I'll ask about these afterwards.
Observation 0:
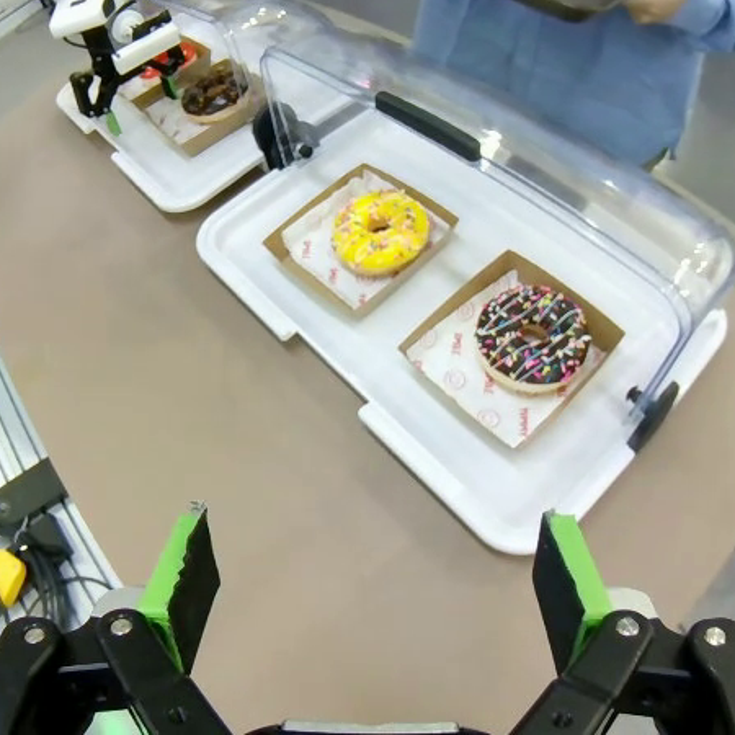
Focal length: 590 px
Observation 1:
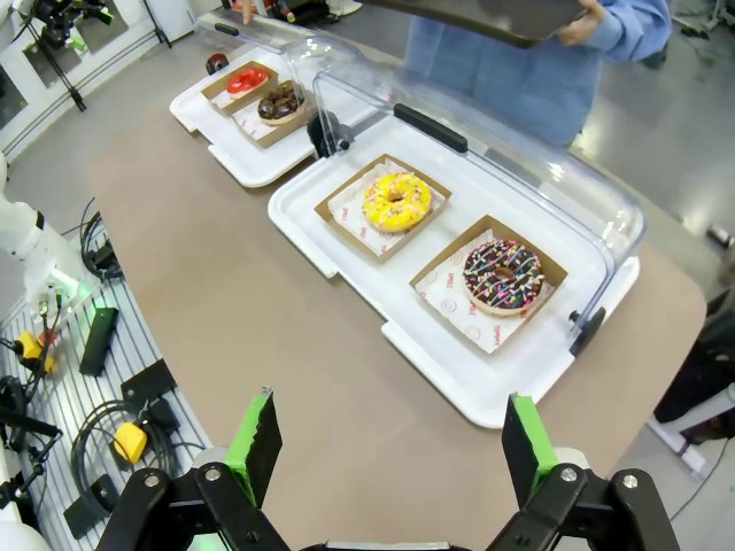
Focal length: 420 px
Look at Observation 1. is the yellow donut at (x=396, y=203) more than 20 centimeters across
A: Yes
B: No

B

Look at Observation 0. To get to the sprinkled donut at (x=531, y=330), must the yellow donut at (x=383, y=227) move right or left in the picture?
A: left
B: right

B

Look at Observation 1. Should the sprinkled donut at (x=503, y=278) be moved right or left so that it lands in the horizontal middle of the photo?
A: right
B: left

B

